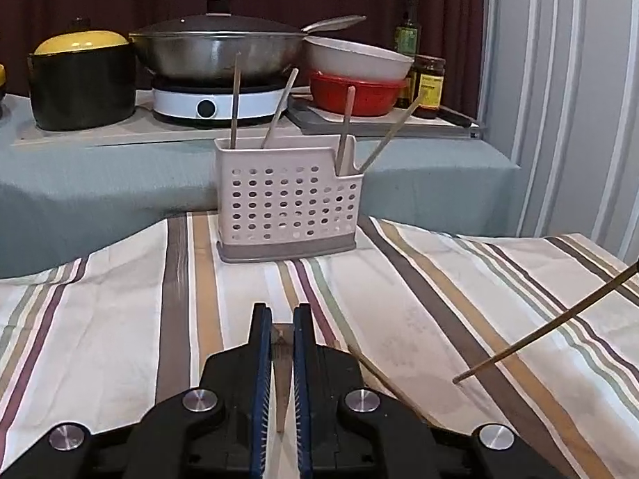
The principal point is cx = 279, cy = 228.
[request] Compute the position of the induction cooker relative to the camera in cm. Axis convention: x right, y down, z forward.
[reply] [-11.3, -18.4, 66.3]
